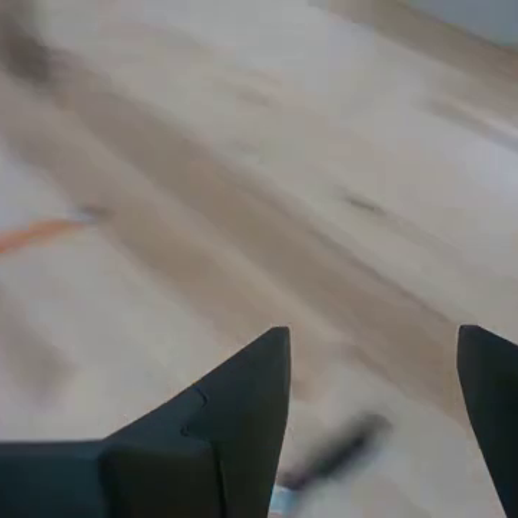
What's the approach distance from the fingertips to the orange pencil located at (48,229)?
A) 4.7 inches
B) 8.3 inches
Answer: B
Lateral offset, tool tip to the orange pencil located at (48,229)?
A) left: 8.0 inches
B) right: 8.0 inches
Answer: A
